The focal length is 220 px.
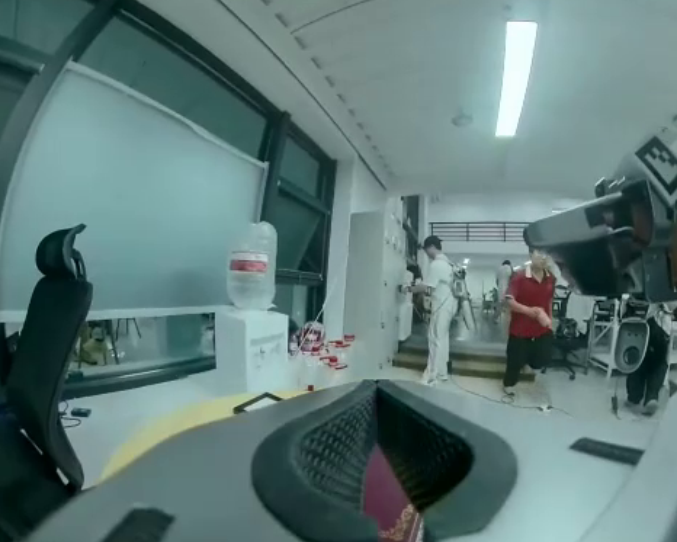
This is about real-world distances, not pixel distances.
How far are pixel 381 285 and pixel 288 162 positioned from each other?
62.92 inches

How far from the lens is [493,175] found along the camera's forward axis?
2711 millimetres

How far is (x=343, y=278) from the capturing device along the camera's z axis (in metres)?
2.384

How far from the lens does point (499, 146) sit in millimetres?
2108

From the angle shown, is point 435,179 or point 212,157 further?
point 435,179

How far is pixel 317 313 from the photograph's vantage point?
2.479 metres

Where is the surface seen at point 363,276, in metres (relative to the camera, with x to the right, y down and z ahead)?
(0.264, 0.060, 2.280)

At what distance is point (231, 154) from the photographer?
1527 millimetres

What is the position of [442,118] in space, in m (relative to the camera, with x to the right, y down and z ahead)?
(1.080, -1.690, 1.960)

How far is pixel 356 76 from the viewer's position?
163.0 cm

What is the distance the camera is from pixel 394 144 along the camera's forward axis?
259.5cm

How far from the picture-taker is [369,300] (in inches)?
87.50

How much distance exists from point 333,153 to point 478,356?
10.238 feet

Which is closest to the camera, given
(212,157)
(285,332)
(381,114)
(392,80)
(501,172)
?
(285,332)

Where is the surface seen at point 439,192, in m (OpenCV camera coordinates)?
(1.561, -1.258, 3.130)

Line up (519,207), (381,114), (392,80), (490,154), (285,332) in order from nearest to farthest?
(285,332)
(392,80)
(381,114)
(490,154)
(519,207)

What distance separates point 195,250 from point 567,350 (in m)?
4.188

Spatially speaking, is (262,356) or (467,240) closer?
(262,356)

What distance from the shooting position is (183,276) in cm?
130.4

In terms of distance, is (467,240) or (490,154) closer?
(490,154)

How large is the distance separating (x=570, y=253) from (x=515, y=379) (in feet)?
8.014

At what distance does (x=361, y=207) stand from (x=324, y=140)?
898mm

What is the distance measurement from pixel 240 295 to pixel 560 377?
3.432 m
